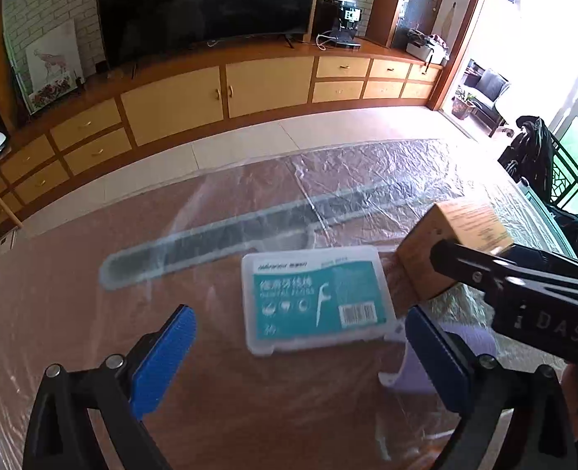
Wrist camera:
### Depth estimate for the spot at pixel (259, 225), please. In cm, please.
Approximately 18.0 cm

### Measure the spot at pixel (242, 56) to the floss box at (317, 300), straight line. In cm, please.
Approximately 143.7 cm

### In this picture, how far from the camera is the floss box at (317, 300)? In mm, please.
Approximately 129 mm

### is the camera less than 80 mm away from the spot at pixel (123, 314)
No

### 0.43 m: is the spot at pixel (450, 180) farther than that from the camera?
No

